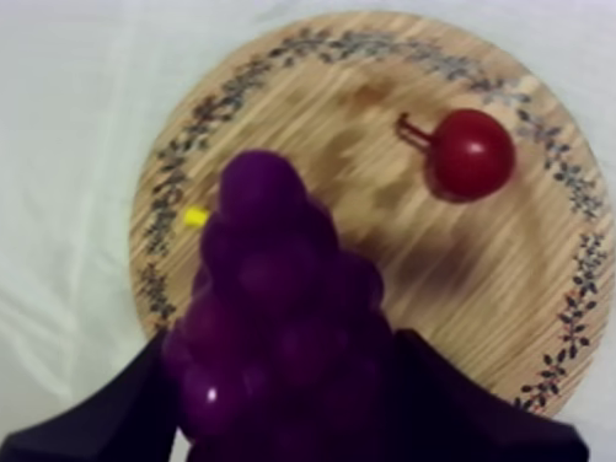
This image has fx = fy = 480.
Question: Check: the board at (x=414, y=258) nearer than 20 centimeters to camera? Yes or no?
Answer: No

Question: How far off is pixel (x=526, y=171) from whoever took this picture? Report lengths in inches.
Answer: Close to 10.7 inches.

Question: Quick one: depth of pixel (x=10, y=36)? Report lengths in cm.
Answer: 33.8 centimeters from the camera.

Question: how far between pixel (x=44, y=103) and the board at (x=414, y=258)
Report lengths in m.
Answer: Best guess: 0.310 meters.

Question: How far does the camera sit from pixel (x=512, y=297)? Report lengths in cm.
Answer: Somewhere near 28.5 centimeters.

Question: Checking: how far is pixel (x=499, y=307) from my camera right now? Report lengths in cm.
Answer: Roughly 28.8 centimeters from the viewpoint.

